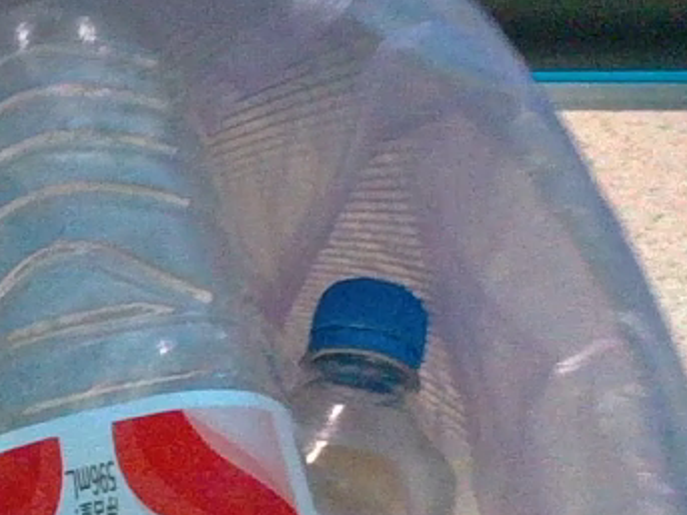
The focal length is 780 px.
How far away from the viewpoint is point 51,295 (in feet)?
0.391

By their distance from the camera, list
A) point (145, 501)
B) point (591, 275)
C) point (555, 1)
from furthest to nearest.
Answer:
point (555, 1), point (591, 275), point (145, 501)

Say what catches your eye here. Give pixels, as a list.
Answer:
- blue-capped bottle (369, 429)

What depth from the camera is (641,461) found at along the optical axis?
0.123 metres

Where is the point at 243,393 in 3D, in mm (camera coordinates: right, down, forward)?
(-14, 19, 109)

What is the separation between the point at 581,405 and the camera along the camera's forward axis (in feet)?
0.420

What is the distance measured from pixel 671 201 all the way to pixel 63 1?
424 mm

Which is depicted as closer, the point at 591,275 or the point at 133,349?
the point at 133,349

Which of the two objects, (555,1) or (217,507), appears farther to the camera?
(555,1)

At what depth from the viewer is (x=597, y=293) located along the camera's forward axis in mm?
133

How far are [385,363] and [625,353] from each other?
80 millimetres

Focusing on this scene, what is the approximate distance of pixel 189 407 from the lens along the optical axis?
104 millimetres

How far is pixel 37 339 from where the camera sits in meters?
0.115

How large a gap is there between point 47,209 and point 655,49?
49.2cm

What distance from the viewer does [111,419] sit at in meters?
0.103

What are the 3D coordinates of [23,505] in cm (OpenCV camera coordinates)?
(-4.3, 3.3, 9.7)

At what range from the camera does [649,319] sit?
0.133 metres
